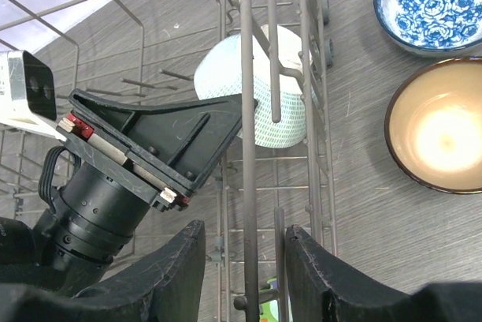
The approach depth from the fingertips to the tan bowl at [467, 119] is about 158 millimetres.
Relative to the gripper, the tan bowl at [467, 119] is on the right.
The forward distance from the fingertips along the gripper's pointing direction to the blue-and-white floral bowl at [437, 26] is 249 millimetres.
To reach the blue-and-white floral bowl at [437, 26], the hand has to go right.
